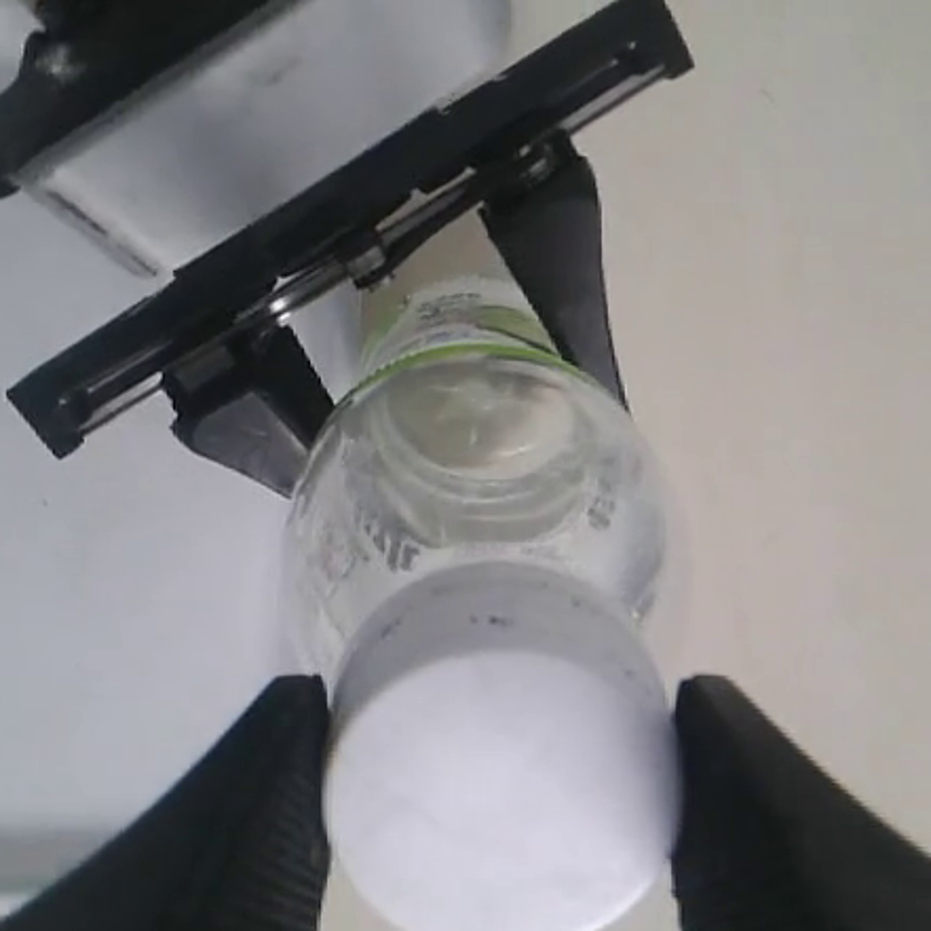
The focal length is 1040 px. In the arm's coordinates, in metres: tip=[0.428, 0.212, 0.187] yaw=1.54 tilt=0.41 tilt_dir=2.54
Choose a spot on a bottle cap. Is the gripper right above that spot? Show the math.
Bottle cap: pixel (499, 771)
Where the gripper would land: (326, 559)
Offset right in the picture ≈ -0.006 m, ignoring height (the point only appears right of the landing spot because of the viewpoint)
Offset up in the picture ≈ 0.004 m
Picture right, in the arm's axes = (cos(yaw), sin(yaw)) = (cos(1.54), sin(1.54)) = (0.031, 1.000)
Picture up, in the arm's axes = (-sin(yaw), cos(yaw)) = (-1.000, 0.031)
Move = offset right * picture right + offset up * picture up = -0.006 * (0.031, 1.000) + 0.004 * (-1.000, 0.031) = (-0.004, -0.006) m
Target = tip + move = (0.428, 0.212) + (-0.004, -0.006) = (0.424, 0.206) m
Distance to move = sqrt((-0.004)^2 + (-0.006)^2) = 0.007 m
Lined up (within 0.02 m)? 0.007 < 0.02, so yes
